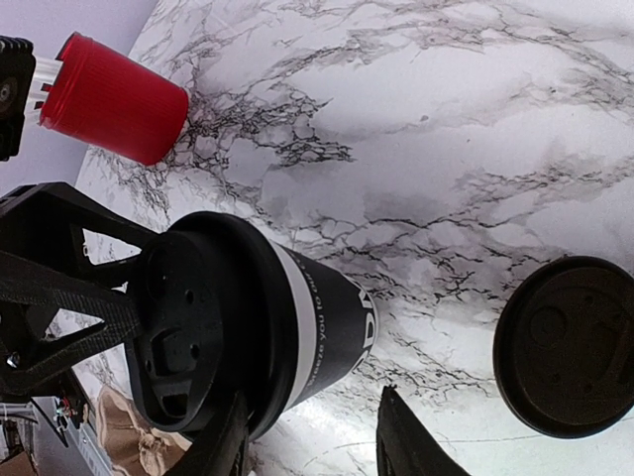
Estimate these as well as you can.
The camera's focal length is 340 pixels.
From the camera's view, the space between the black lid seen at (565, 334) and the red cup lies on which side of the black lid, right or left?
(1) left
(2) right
1

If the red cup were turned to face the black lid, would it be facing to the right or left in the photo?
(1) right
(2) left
1

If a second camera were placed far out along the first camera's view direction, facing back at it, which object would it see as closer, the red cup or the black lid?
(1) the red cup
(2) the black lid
1

